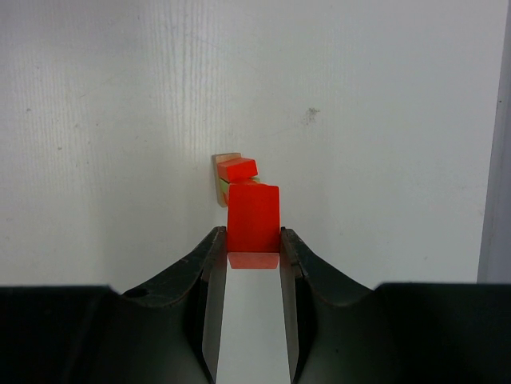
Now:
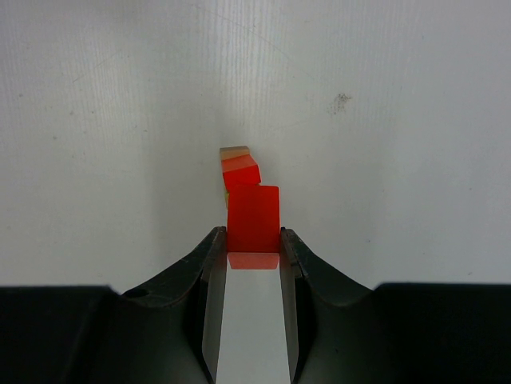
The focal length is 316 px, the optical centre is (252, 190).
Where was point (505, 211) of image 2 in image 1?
[446, 202]
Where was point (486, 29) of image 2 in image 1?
[414, 58]
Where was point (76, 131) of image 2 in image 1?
[80, 142]
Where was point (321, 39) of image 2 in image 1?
[293, 64]
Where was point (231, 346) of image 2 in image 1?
[226, 346]
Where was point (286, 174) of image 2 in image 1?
[270, 176]
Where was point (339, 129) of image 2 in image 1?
[312, 137]
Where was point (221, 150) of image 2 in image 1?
[214, 156]
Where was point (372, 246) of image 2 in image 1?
[346, 238]
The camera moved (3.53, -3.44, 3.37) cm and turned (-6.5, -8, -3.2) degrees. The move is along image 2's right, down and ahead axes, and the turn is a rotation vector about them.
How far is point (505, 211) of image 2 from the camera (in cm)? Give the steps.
In image 1: (446, 202)
Lens distortion: small
Corrected for the turn = (446, 202) rotated by (6.5, 8, 3.2) degrees = (513, 179)
Parallax in y = 179 - 211 = -32 px
Pixels from centre = 179 - 190 = -11 px
Depth = (focal length × move down - pixels from centre × move ahead) / parallax = (316 × (-3.44) - (-11) × 3.37) / (-32) = (-1087.04 - (-37.07)) / (-32) = -1049.97 / (-32) = 32.8 cm
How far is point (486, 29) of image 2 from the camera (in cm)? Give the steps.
In image 1: (414, 58)
Lens distortion: small
Corrected for the turn = (414, 58) rotated by (6.5, 8, 3.2) degrees = (496, 11)
Parallax in y = 11 - 29 = -18 px
Pixels from centre = 11 - 190 = -179 px
Depth = (focal length × move down - pixels from centre × move ahead) / parallax = (316 × (-3.44) - (-179) × 3.37) / (-18) = (-1087.04 - (-603.23)) / (-18) = -483.81 / (-18) = 26.9 cm
